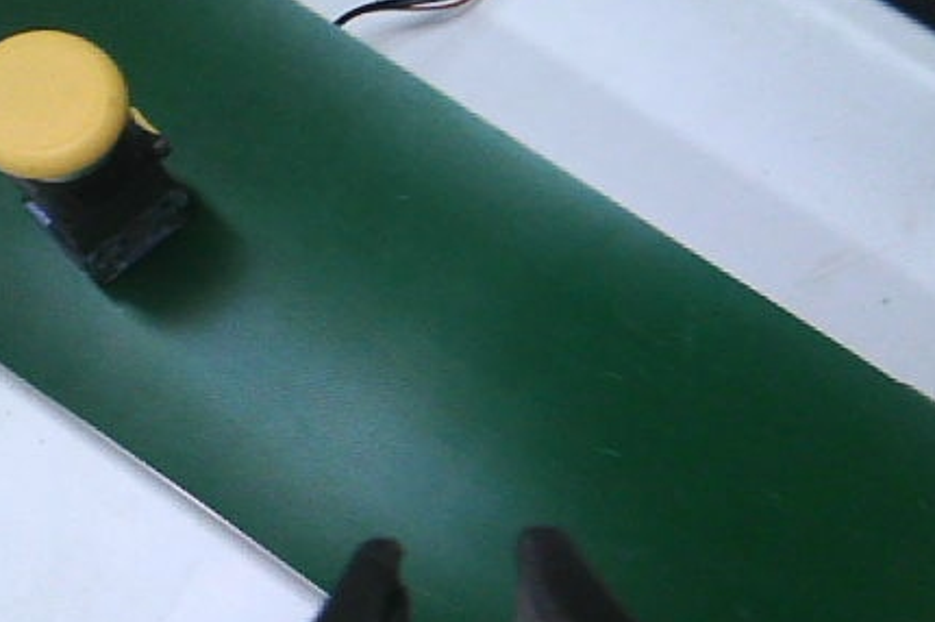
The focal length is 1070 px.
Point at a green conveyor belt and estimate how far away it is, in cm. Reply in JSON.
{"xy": [405, 336], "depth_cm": 31.5}
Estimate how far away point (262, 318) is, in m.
0.31
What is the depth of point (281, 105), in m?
0.33
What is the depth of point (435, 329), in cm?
31.6
